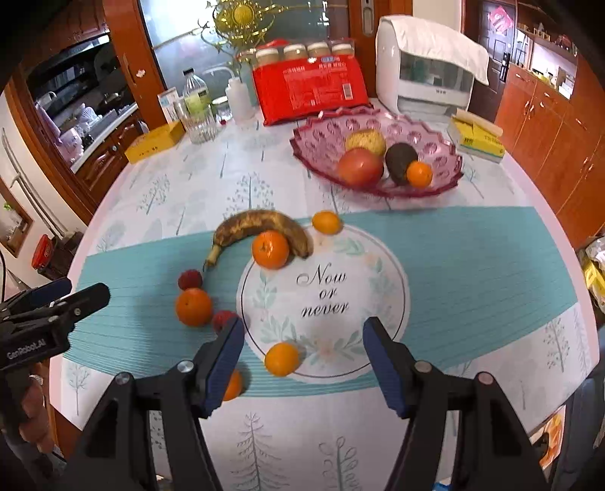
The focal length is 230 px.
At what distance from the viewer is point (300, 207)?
0.338 m

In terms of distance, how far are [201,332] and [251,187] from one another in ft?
0.813

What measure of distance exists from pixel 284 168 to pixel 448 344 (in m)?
0.375

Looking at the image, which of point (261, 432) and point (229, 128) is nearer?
point (261, 432)

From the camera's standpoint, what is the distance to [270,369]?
0.664 feet

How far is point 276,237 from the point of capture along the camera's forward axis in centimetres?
26.4

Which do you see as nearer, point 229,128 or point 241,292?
point 241,292

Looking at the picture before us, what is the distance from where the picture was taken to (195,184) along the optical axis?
1.318 ft

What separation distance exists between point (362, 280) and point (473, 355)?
17.1cm

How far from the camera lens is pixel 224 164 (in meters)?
0.425

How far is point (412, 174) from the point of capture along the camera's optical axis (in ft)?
0.941

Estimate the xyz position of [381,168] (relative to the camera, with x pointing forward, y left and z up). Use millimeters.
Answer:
(305, -114, 134)

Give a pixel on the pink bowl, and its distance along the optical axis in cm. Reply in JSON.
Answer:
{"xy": [446, 150], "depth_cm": 30.6}

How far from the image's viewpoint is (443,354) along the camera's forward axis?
0.208 metres

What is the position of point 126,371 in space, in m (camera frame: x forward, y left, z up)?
(0.221, 0.244, -0.154)

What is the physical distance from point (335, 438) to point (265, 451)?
0.240 feet

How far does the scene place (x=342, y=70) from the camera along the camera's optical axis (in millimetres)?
426

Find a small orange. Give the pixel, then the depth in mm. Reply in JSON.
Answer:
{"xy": [281, 358], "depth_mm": 203}

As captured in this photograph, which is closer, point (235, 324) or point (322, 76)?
point (235, 324)
